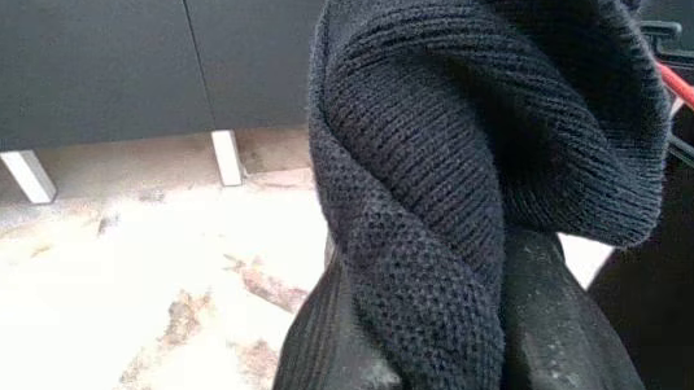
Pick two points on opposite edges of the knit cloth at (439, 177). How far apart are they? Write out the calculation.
Actual size: about 4.5 cm
Edges: (317, 176), (661, 180)
Apparent size = sqrt((661 - 317)^2 + (180 - 176)^2) = 344 px
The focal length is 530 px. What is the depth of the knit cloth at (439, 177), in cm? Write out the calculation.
Distance = focal length * actual size / apparent size = 530 * 4.5 / 344 = 6.9 cm
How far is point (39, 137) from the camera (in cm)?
89.2
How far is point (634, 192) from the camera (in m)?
0.068
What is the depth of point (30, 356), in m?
0.845
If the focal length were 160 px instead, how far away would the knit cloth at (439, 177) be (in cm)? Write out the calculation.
Distance = focal length * actual size / apparent size = 160 * 4.5 / 344 = 2.1 cm
